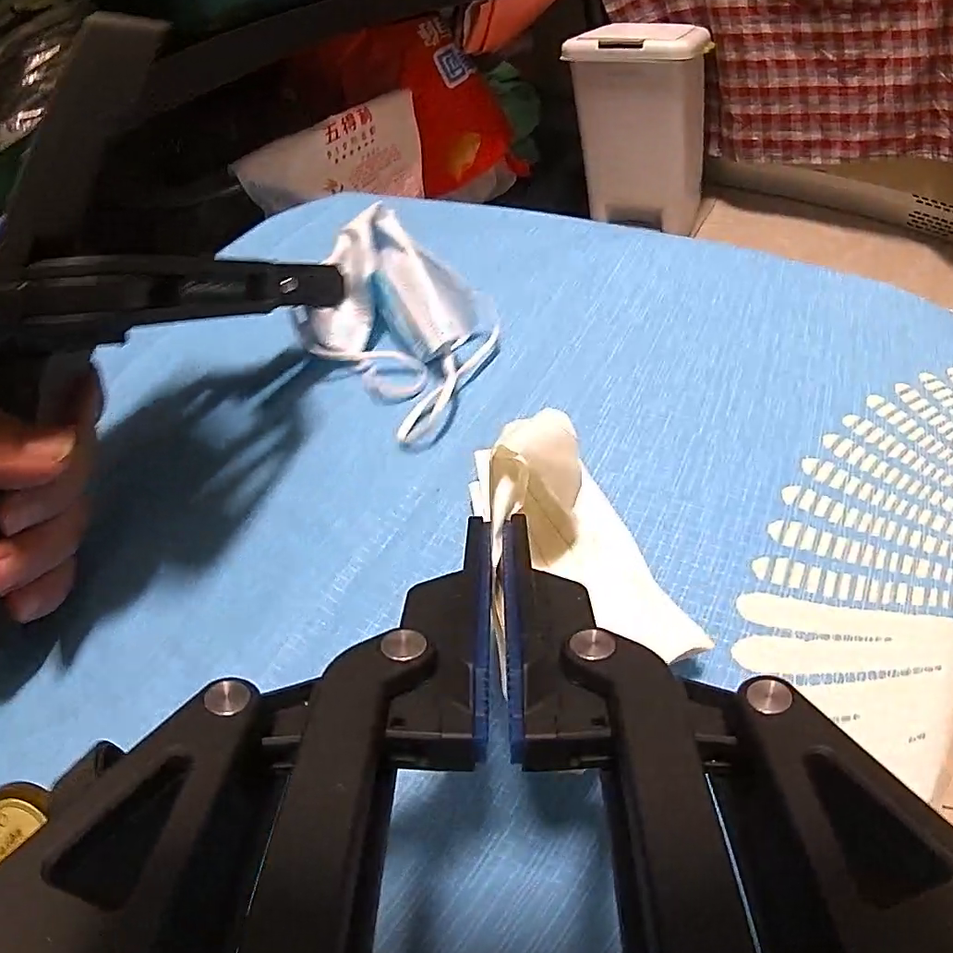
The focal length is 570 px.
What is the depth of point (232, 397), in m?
0.246
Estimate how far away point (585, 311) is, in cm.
24.9
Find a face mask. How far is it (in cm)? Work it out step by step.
Location: (400, 285)
Opposite edges: (355, 364), (448, 268)
Size in the image = sqrt((448 - 355)**2 + (364 - 268)**2) = 134 px
Actual size ~ 5.9 cm
Distance = focal length * actual size / size in the image = 570 * 5.9 / 134 = 25.1 cm
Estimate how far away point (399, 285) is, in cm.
23.9
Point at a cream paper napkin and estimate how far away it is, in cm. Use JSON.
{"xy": [533, 474], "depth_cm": 13.3}
